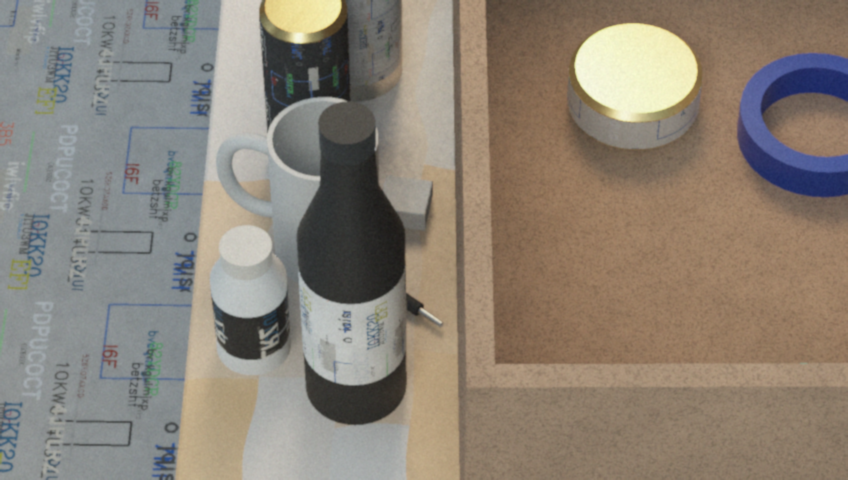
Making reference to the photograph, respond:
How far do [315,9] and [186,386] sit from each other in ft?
0.776

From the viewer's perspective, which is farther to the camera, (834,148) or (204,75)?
(204,75)

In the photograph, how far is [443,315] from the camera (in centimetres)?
154.3

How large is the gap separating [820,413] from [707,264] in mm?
317

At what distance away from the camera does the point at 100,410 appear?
2625 millimetres

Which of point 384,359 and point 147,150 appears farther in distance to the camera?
point 147,150

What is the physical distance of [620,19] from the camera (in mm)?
1696

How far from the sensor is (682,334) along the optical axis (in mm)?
1530

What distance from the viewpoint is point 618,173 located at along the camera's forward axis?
5.284 feet

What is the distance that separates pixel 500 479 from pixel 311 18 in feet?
1.144

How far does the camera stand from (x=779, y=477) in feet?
4.261

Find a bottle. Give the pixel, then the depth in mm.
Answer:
(352,278), 1385 mm

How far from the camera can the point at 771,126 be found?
1.636m

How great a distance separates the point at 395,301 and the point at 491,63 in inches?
11.71

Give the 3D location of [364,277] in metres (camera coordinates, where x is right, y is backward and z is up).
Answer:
(-0.032, -1.386, -0.020)

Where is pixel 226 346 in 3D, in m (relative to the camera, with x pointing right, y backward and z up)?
(-0.116, -1.501, -0.063)

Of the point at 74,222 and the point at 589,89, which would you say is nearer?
the point at 589,89

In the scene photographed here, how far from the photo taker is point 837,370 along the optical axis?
124.4 centimetres

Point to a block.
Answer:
(410,199)
